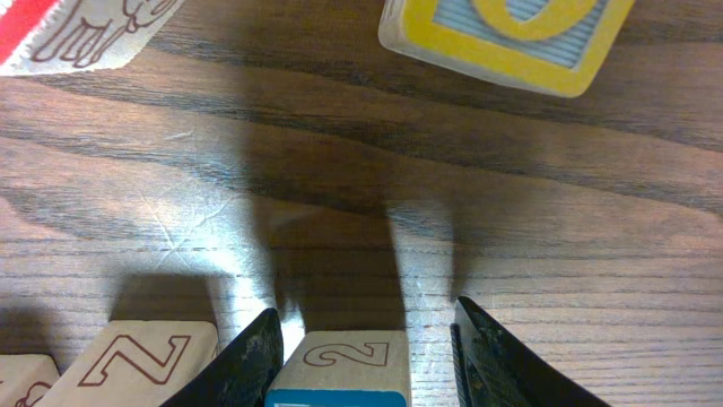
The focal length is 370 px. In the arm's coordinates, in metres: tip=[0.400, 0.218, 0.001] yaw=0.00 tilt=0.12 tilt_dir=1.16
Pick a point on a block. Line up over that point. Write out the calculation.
Block: at (345, 369)
Spot straight below the gripper: (357, 336)
Gap right in the picture ≈ -0.004 m
Gap up in the picture ≈ 0.002 m
Picture right, in the arm's axes = (cos(yaw), sin(yaw)) = (cos(0.00), sin(0.00)) = (1.000, 0.000)
Picture up, in the arm's axes = (-sin(yaw), cos(yaw)) = (0.000, 1.000)
Move = gap right × picture right + gap up × picture up = -0.004 × (1.000, 0.000) + 0.002 × (0.000, 1.000) = (-0.004, 0.002) m
New position = tip + move = (0.400, 0.218) + (-0.004, 0.002) = (0.396, 0.220) m
Length of the move = √((-0.004)² + 0.002²) = 0.004 m
Lined up before the move (within 0.02 m)? 0.004 < 0.02, so yes
